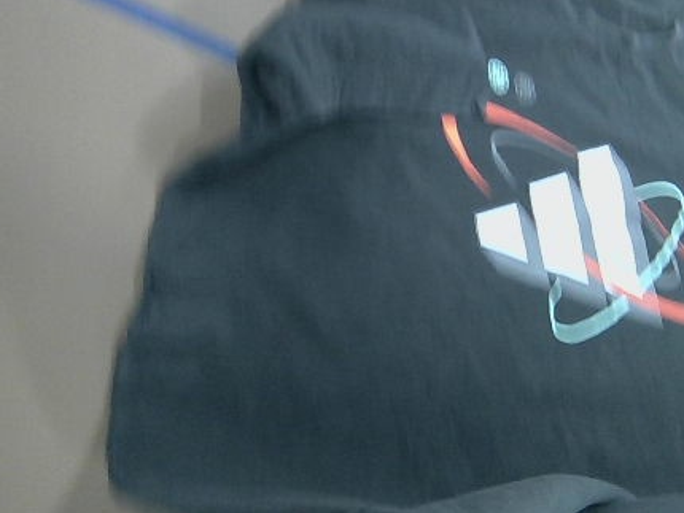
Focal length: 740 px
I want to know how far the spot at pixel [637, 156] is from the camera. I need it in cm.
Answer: 54.9
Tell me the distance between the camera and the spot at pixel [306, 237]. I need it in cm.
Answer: 42.6
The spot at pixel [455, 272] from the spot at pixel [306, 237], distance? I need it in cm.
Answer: 10.2
